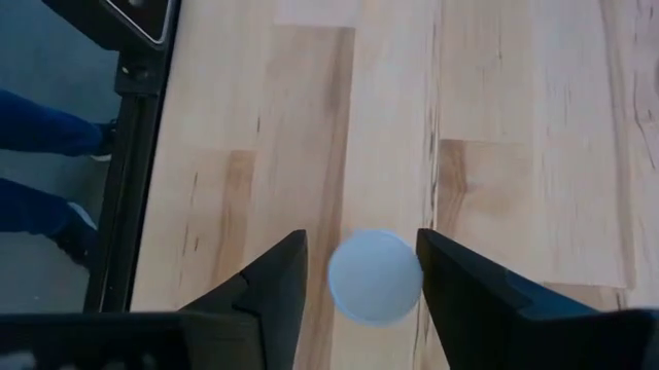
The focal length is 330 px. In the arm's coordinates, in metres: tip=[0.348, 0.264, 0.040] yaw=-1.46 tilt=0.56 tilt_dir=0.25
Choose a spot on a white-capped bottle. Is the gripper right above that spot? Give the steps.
White-capped bottle: at (375, 276)
Going straight down, the gripper lands at: (369, 242)
Error right in the image ≈ 0.001 m
Error up in the image ≈ -0.009 m
Image right, in the arm's axes = (cos(yaw), sin(yaw)) = (cos(-1.46), sin(-1.46)) = (0.111, -0.994)
Image up, in the arm's axes = (-sin(yaw), cos(yaw)) = (0.994, 0.111)
Move = error right × image right + error up × image up = 0.001 × (0.111, -0.994) + (-0.009) × (0.994, 0.111) = (-0.009, -0.002) m
Target = tip + move = (0.348, 0.264) + (-0.009, -0.002) = (0.339, 0.262) m
Distance to move = √((-0.009)² + (-0.002)²) = 0.009 m
Lined up (within 0.02 m)? 0.009 < 0.02, so yes
